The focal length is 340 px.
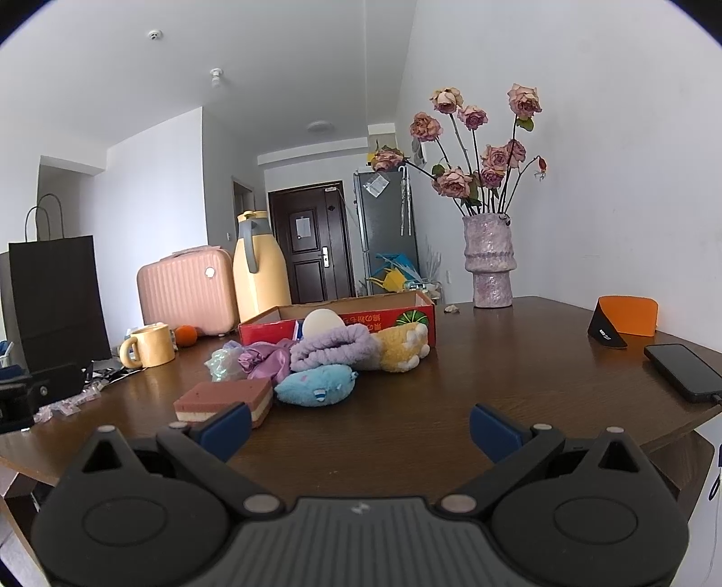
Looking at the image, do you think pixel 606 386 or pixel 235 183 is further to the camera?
pixel 235 183

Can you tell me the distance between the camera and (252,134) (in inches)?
139.63

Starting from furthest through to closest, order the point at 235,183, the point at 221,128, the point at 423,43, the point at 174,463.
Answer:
the point at 235,183
the point at 221,128
the point at 423,43
the point at 174,463

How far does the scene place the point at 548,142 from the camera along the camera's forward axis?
27.00 inches

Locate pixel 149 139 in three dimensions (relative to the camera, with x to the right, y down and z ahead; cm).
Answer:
(-222.3, -194.5, 257.5)

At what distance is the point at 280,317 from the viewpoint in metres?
0.754

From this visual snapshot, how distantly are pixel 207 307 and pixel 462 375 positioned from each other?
69.3cm

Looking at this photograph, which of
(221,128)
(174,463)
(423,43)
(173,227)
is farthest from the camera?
(221,128)

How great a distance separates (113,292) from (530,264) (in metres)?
3.749

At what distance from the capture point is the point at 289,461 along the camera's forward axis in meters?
0.259

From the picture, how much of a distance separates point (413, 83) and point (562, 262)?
2.201 meters

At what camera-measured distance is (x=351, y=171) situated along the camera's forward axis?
4.694m

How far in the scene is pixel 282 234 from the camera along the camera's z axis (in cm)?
491.6

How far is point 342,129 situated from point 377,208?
1.577 metres

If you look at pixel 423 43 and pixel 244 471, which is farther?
pixel 423 43

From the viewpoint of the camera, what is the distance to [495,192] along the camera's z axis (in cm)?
71.6

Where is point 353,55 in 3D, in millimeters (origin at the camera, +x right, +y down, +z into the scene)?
(-77, -2263, 2137)

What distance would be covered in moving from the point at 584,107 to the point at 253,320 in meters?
0.831

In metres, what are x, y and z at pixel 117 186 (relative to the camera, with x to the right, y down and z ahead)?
(-2.642, -1.501, 2.661)

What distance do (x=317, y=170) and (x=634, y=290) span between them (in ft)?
16.219

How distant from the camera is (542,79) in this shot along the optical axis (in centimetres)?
59.9

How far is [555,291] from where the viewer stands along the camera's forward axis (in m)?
0.824

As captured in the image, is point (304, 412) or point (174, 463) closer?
point (174, 463)
